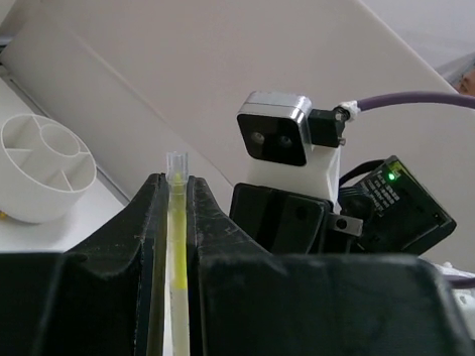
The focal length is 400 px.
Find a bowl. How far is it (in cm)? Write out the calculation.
Location: (35, 167)
Opposite edges: (1, 212), (67, 129)
Size in pixels = sqrt((67 - 1)^2 + (212 - 129)^2) = 106 px
Actual size ≈ 14.5 cm
Distance from the camera = focal length * actual size / size in pixels = 400 * 14.5 / 106 = 54.7 cm
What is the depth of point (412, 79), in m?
0.630
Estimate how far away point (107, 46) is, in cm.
79.8
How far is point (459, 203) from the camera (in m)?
0.659
